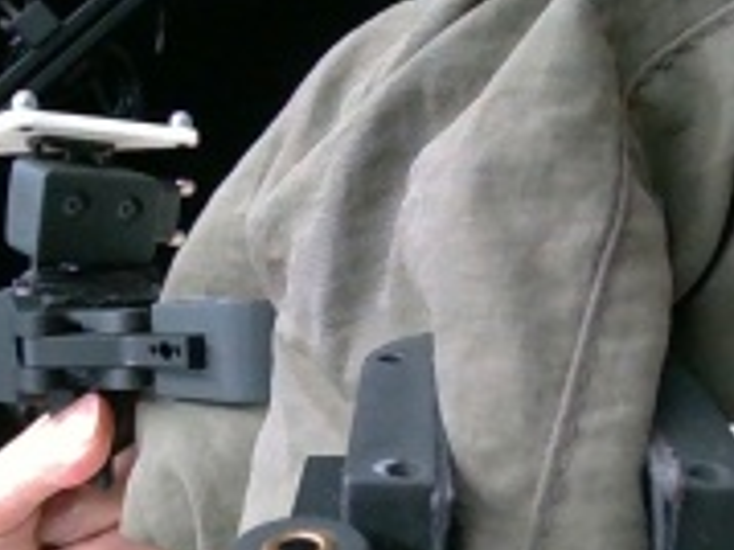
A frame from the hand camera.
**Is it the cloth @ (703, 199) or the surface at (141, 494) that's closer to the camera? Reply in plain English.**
Of the cloth @ (703, 199) and the surface at (141, 494), nearest the camera position is the cloth @ (703, 199).

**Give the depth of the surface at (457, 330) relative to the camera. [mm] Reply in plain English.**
The surface at (457, 330) is at a depth of 92 mm.

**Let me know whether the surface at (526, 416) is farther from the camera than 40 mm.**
Yes

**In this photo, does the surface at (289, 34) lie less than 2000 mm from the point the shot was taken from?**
Yes

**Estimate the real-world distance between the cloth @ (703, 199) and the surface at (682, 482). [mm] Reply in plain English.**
A string stretched from the cloth @ (703, 199) to the surface at (682, 482) would measure 40 mm.

